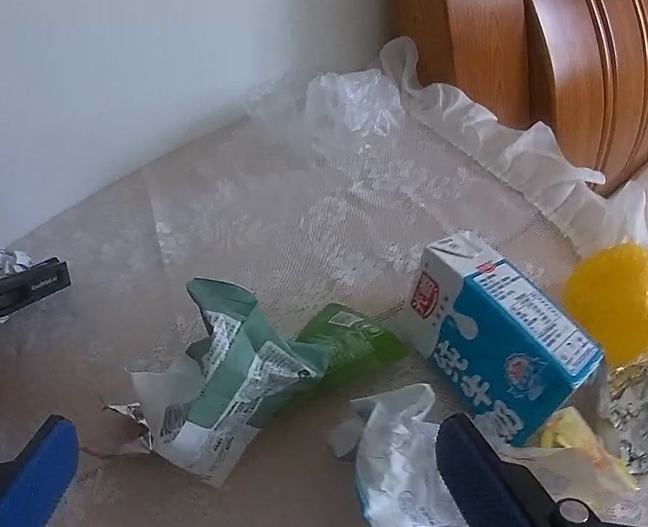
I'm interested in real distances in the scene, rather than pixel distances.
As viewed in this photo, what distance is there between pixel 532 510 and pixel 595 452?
0.108 metres

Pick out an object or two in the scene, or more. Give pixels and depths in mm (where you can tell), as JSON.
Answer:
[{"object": "foil wrapper", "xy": [644, 418]}, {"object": "torn green-and-white wrapper", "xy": [228, 397], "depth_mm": 186}, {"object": "yellow mesh ball", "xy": [620, 301]}, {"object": "blue milk carton", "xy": [503, 341], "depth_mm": 194}, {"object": "green packet", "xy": [348, 338], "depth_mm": 240}, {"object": "white tissue pack", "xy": [406, 502], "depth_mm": 153}]

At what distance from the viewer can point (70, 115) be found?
353mm

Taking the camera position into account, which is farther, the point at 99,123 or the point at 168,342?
the point at 99,123

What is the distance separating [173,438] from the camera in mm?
178

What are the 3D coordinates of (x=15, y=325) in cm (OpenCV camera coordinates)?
(-26.4, 5.0, 30.4)

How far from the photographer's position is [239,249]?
1.078 ft

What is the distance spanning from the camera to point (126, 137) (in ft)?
1.310

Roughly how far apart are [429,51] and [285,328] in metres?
0.339

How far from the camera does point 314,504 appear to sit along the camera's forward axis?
20.8cm

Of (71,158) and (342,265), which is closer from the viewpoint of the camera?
(342,265)

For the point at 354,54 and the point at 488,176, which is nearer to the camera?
the point at 488,176

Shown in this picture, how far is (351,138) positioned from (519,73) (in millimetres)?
260

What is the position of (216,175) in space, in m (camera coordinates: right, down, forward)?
(-0.099, -0.084, 0.395)

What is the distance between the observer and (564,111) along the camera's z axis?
482 mm

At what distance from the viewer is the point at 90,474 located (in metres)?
0.221

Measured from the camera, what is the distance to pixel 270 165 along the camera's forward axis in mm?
391

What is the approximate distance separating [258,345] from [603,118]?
0.637m
